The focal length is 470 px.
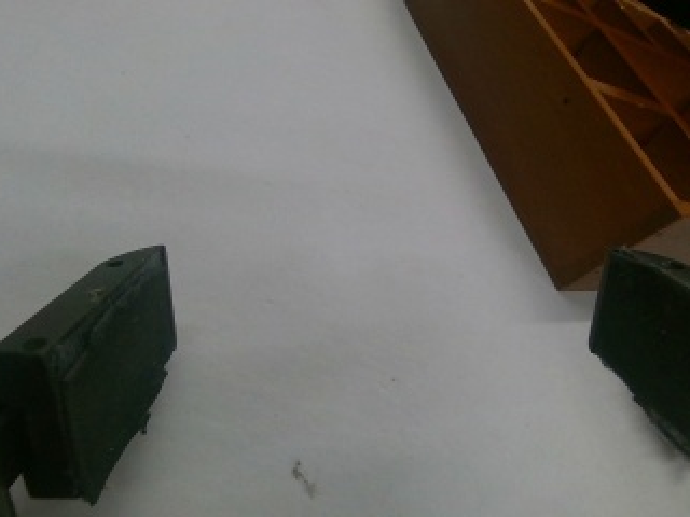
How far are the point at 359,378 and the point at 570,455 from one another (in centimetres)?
7.3

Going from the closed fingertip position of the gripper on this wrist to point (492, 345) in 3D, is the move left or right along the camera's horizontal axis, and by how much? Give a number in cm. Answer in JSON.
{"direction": "right", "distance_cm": 4.1}

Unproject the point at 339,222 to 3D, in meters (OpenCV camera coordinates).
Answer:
(-0.002, -0.012, 0.153)

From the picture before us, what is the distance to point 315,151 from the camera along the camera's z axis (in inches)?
6.61

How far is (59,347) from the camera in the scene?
5.7cm

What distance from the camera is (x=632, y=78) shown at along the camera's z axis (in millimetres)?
224

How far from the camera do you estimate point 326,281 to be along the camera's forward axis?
13.8 centimetres

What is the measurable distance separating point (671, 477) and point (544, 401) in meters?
0.05

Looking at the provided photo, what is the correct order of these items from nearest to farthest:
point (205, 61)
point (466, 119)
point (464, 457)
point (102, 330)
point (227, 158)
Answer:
point (102, 330)
point (464, 457)
point (227, 158)
point (205, 61)
point (466, 119)

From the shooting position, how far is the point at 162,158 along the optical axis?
0.14 m

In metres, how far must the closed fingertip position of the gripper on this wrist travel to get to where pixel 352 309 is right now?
0.03

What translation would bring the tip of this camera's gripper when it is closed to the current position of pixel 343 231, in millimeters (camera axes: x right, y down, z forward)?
(-8, -11, 40)

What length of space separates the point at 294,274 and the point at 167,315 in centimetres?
5.1

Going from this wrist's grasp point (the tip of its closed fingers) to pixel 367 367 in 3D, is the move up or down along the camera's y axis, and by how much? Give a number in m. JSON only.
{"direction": "down", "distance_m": 0.028}

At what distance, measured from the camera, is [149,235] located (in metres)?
0.12

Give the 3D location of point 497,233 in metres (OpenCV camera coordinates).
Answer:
(0.061, -0.010, 0.190)

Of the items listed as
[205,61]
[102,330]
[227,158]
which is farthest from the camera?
[205,61]

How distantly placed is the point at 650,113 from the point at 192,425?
0.22 meters

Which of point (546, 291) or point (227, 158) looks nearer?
point (227, 158)

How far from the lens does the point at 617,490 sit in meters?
0.14

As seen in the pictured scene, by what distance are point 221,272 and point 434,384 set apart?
0.223 feet

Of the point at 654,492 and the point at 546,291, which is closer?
the point at 654,492

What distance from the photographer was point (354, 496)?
10.8cm

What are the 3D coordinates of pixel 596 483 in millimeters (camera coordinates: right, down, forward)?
(75, 68, 141)

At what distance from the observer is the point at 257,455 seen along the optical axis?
10.4 centimetres

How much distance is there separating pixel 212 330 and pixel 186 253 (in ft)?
0.07
